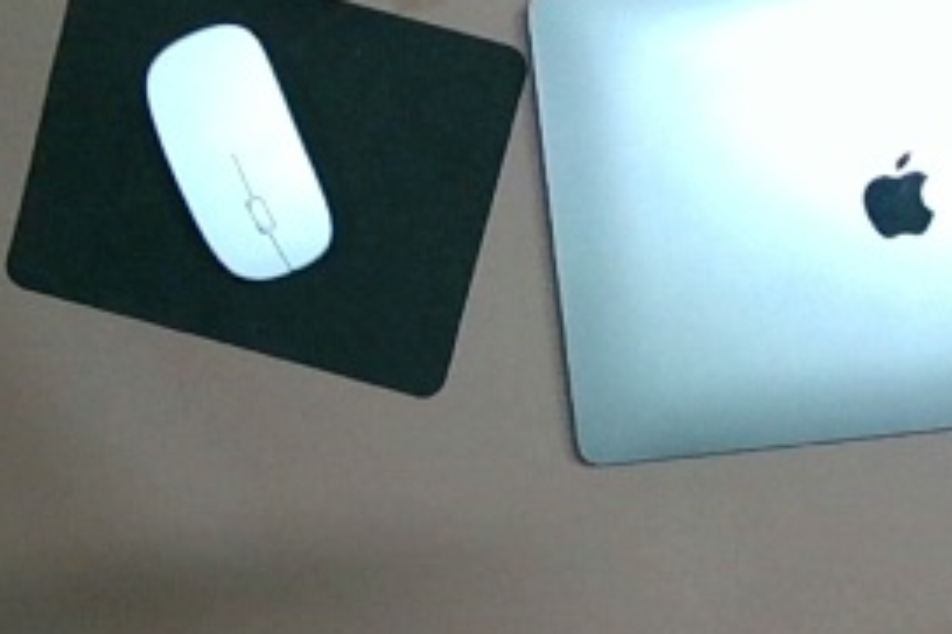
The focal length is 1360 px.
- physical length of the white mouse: 11.2 cm
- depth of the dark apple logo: 59.9 cm
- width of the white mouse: 5.6 cm
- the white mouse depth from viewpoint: 58.7 cm
